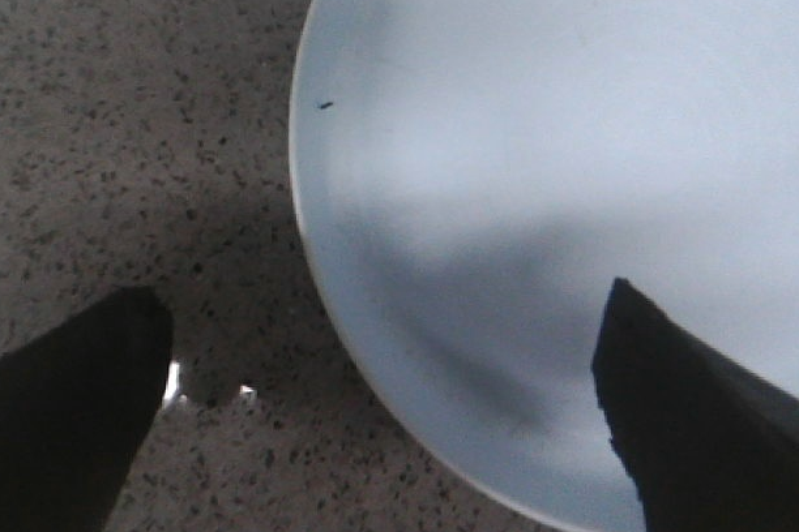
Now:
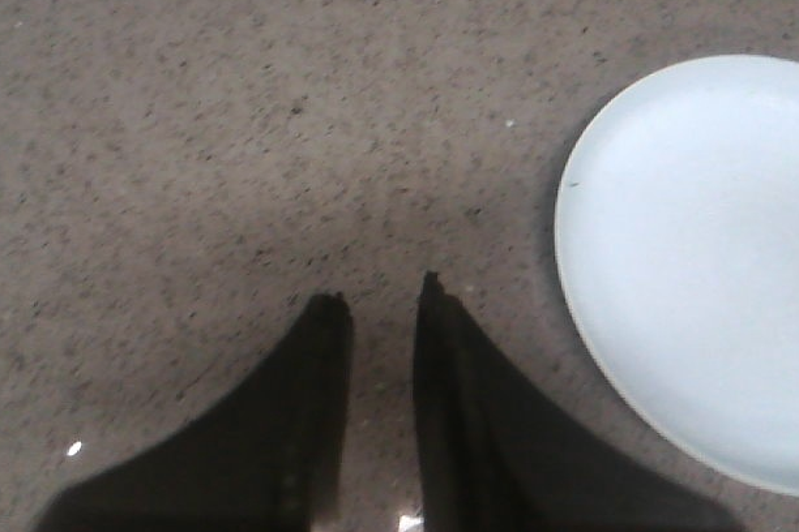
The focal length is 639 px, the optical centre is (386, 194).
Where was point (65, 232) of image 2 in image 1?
out of view
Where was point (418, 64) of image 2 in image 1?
out of view
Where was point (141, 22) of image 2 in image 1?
out of view
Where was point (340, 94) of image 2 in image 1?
out of view
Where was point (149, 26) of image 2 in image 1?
out of view
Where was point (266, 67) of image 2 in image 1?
out of view
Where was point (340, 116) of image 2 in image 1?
out of view
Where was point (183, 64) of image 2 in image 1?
out of view
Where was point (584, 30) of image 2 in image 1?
out of view
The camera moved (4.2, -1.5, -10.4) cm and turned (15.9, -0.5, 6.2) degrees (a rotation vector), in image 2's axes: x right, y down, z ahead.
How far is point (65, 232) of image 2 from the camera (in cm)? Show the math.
Match in image 1: out of view, so can't triangulate
Estimated depth ≈ 27.2 cm
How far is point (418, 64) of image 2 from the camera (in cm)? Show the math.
Match in image 1: out of view, so can't triangulate
Estimated depth ≈ 30.3 cm
